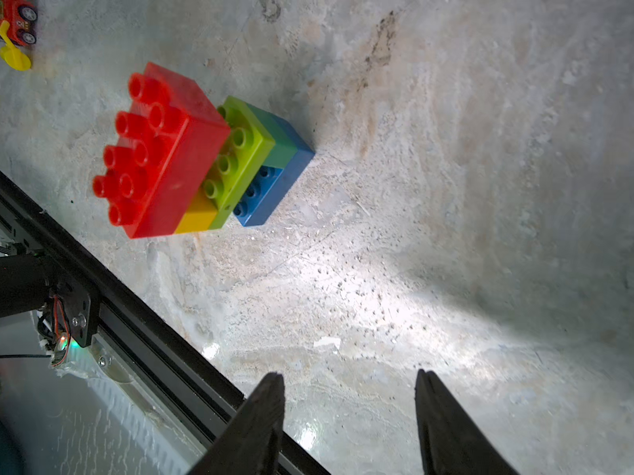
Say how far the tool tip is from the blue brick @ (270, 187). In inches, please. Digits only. 4.4
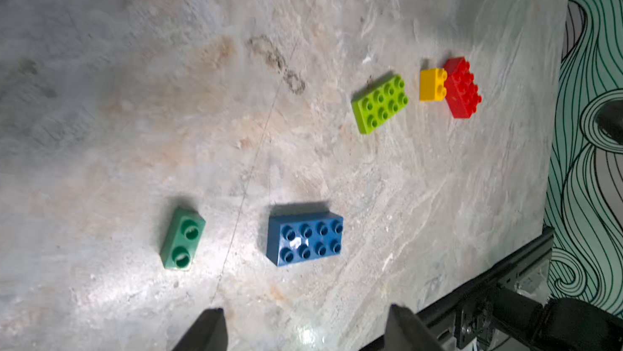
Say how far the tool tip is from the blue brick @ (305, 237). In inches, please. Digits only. 4.9
